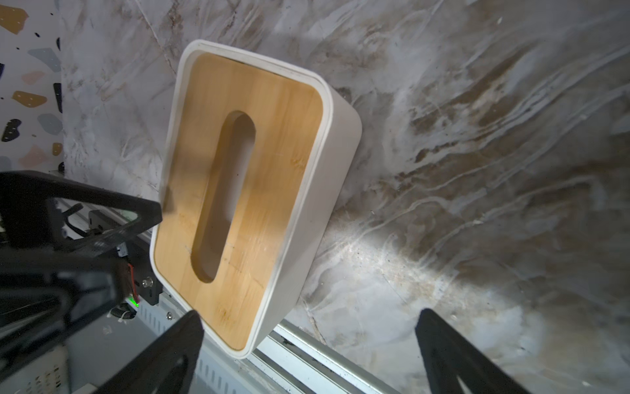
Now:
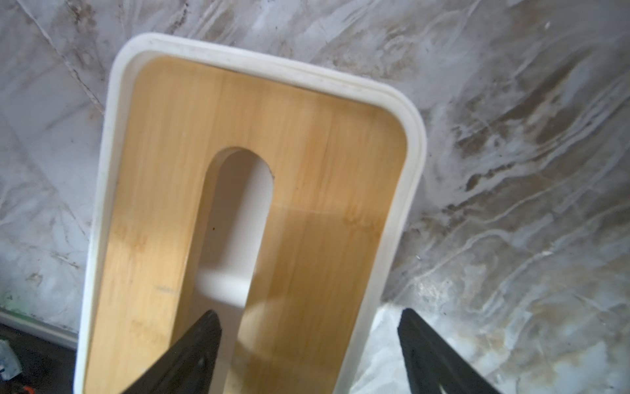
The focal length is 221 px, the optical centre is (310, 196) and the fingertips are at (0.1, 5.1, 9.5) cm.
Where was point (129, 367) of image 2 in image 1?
[176, 239]
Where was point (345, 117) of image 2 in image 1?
[297, 93]
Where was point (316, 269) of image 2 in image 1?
[273, 191]
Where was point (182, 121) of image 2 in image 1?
[212, 93]
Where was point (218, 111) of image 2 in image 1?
[230, 87]
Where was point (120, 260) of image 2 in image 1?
[176, 177]
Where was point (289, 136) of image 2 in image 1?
[267, 104]
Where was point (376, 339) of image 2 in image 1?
[336, 272]
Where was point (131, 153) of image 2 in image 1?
[186, 111]
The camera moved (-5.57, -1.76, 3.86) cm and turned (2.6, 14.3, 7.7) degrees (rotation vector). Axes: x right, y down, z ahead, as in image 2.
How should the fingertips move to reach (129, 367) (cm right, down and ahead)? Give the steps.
Same point in image 1: (176, 239)
Lens distortion: small, but non-square pixels can throw off triangulation
Estimated depth ≈ 10.0 cm
Right of the camera ≈ -8.2 cm
Down from the camera ≈ 7.3 cm
Offset = (right, down, depth) - fingertips = (-8.2, 7.3, 10.0) - (0.1, 5.1, 9.5) = (-8.3, 2.2, 0.5) cm
Between the fingers? no
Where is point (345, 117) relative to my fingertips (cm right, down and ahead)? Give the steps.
Same point in image 1: (297, 93)
Lens distortion: small
Without the rotation = (297, 93) rotated by (-2.6, -14.3, -7.7) degrees = (227, 106)
Shift in x = 227 - 345 = -118 px
Pixels from centre = 227 - 310 = -83 px
Depth = (focal length × move right - pixels from centre × move ahead) / shift = (221 × (-5.57) - (-83) × 3.86) / (-118) = (-1230.97 - (-320.38)) / (-118) = -910.59 / (-118) = 7.7 cm
Right of the camera ≈ 1.2 cm
Down from the camera ≈ -2.6 cm
Offset = (right, down, depth) - fingertips = (1.2, -2.6, 7.7) - (0.1, 5.1, 9.5) = (1.1, -7.7, -1.8) cm
Between the fingers? no
